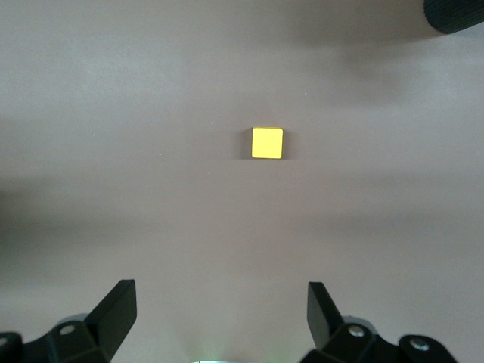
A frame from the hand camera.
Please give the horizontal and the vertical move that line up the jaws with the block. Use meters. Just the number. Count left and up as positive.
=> -0.053, +0.087
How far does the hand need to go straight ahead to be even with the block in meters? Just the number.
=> 0.341
